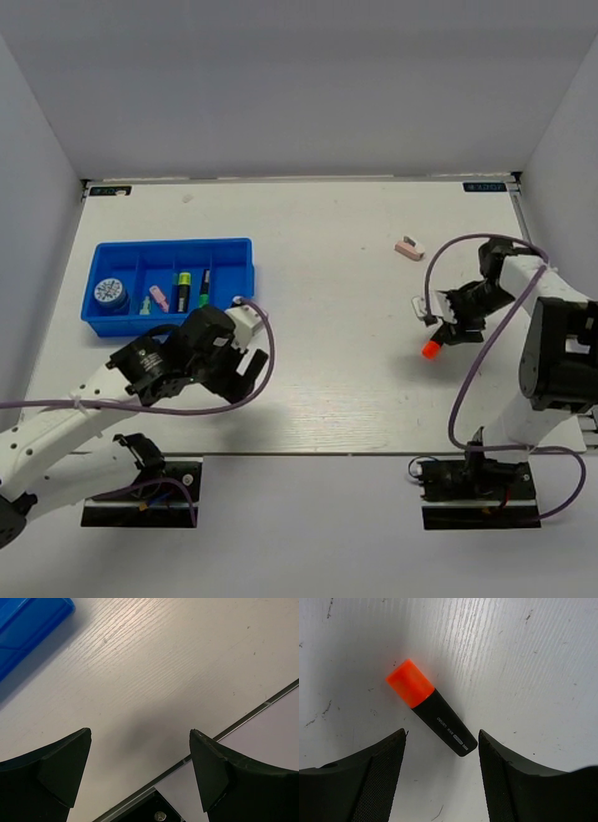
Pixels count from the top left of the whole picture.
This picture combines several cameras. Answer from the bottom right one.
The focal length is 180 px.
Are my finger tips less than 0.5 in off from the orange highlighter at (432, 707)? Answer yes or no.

no

